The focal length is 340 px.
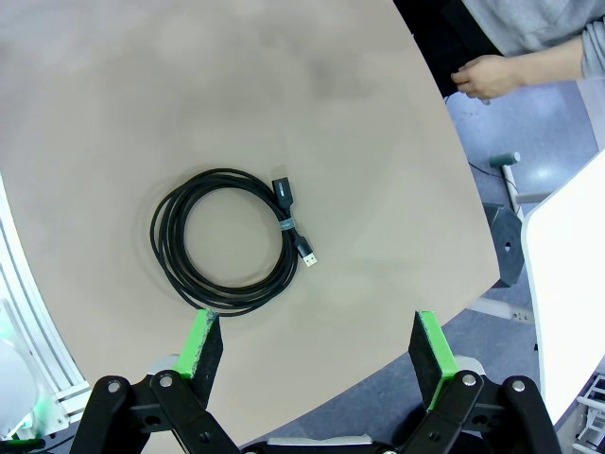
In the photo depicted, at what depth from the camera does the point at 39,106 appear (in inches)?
11.83

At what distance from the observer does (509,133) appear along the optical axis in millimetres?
1685

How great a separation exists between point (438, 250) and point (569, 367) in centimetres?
58.6

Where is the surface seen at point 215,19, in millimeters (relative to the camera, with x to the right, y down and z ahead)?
(-111, -271, 364)

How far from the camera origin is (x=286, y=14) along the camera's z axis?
1.284 feet

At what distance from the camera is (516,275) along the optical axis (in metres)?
1.15

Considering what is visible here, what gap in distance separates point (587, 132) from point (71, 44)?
10.504 ft

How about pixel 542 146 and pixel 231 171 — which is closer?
pixel 231 171

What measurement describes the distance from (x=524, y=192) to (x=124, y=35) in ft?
6.71

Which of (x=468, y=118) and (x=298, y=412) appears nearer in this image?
(x=298, y=412)

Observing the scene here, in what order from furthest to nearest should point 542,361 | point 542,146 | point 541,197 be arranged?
point 542,146, point 541,197, point 542,361

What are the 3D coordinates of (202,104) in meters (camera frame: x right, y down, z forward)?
(-0.115, -0.149, 0.362)

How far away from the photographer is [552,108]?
6.092ft

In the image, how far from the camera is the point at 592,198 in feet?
2.08

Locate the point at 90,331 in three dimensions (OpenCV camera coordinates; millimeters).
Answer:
(-239, 109, 322)

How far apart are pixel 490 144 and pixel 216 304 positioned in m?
1.78

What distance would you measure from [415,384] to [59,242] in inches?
61.78

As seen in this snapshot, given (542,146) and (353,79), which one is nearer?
(353,79)

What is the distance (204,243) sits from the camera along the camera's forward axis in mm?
364

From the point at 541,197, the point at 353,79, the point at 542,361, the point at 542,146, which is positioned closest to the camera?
the point at 353,79

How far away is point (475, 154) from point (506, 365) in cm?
121.7

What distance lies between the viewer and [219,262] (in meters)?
0.37

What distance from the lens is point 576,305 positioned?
61.2cm
